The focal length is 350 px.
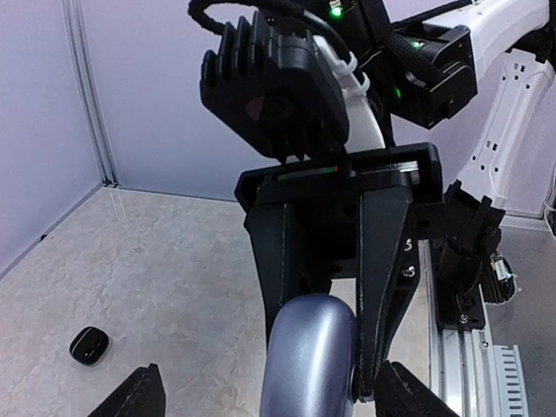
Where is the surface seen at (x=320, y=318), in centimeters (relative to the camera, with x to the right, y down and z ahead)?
(1.4, 3.5, 10.8)

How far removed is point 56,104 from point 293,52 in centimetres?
74.4

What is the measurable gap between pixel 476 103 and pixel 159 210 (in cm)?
63.2

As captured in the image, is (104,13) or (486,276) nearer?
(486,276)

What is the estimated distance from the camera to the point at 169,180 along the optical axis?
79.5cm

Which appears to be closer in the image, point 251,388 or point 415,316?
point 251,388

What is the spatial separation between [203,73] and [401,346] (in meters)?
0.40

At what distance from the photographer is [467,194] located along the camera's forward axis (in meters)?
0.38

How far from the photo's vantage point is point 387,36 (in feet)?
0.62

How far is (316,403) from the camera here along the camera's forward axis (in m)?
0.09

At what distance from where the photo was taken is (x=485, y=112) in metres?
0.54

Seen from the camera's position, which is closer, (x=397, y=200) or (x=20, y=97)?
(x=397, y=200)

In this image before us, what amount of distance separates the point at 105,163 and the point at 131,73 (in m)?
0.25

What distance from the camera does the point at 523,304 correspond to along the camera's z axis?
41.6 cm

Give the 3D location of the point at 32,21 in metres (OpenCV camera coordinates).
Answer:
(-0.488, -0.378, 0.505)

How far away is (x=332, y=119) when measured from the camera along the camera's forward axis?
0.11 m

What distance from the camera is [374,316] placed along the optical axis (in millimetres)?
117

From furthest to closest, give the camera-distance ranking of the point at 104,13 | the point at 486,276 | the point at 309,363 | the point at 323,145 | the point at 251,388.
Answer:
1. the point at 104,13
2. the point at 486,276
3. the point at 251,388
4. the point at 323,145
5. the point at 309,363

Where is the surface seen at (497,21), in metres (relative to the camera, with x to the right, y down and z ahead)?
(0.183, -0.154, 0.220)

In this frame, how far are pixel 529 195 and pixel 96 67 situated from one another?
97.0cm

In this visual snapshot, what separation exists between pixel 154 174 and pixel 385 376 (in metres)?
0.79

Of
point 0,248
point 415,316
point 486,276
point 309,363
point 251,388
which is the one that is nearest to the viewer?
point 309,363

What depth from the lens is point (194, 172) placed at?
764 millimetres
